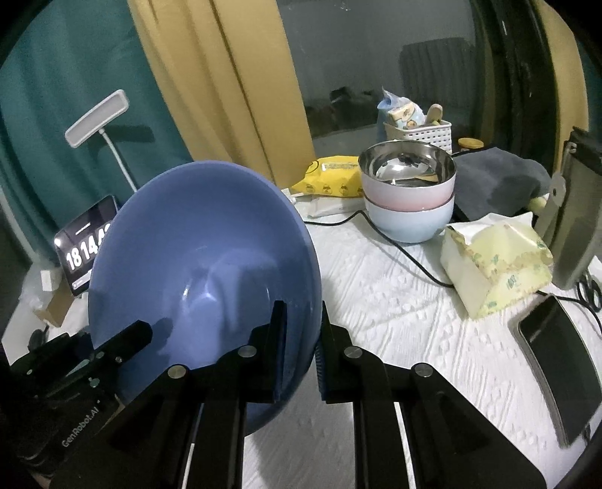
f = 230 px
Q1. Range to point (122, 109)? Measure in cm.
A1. 26.6 cm.

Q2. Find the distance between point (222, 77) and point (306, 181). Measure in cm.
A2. 24.5 cm.

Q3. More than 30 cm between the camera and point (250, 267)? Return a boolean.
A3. False

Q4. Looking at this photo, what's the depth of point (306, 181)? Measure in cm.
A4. 37.4 cm.

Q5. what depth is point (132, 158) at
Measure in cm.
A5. 38.0 cm.

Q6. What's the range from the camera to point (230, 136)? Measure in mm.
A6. 383 mm.

